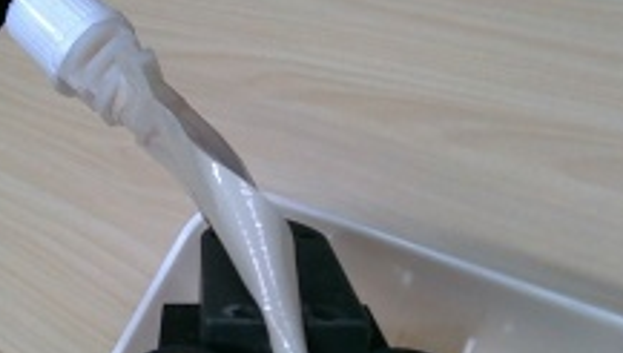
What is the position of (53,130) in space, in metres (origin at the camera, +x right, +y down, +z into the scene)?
(-0.158, -0.029, 0.366)

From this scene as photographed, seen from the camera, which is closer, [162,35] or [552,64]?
[552,64]

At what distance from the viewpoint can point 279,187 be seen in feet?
1.04

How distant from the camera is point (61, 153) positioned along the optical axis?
0.35m

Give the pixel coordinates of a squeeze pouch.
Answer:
[219,185]

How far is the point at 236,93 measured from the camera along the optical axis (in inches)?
13.92

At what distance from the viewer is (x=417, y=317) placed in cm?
22.8

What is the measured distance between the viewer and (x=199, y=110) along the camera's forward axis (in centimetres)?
35.2

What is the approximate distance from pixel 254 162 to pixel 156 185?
5.5cm

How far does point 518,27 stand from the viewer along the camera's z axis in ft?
1.12

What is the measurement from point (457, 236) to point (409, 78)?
9.1 centimetres

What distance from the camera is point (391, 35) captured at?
353 mm

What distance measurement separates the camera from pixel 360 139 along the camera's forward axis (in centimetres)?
32.4

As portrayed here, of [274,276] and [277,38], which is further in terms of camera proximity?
[277,38]

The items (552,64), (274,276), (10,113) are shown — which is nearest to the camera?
(274,276)

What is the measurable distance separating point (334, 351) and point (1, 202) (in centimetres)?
32.5

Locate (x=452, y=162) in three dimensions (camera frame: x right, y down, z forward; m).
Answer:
(0.063, -0.006, 0.309)

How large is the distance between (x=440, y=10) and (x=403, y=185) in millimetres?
107
